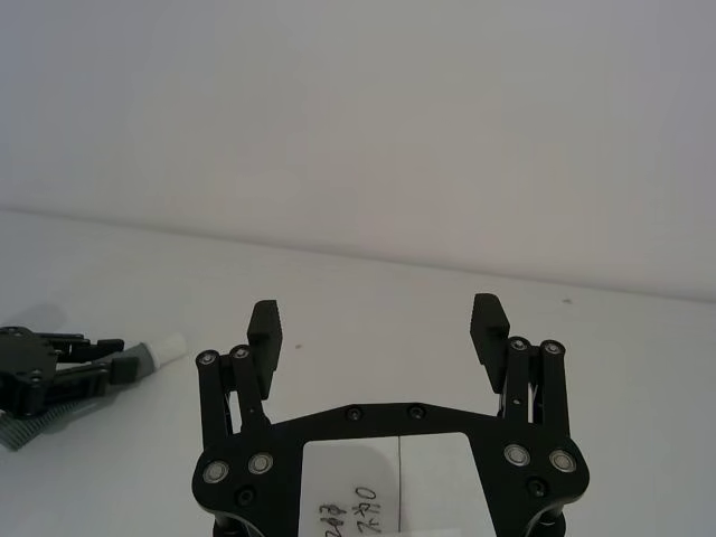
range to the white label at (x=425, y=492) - 99 mm
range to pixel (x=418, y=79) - 381 mm
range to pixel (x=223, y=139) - 453 mm
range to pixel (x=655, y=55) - 336 mm
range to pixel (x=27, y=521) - 239 mm
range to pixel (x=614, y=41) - 336 mm
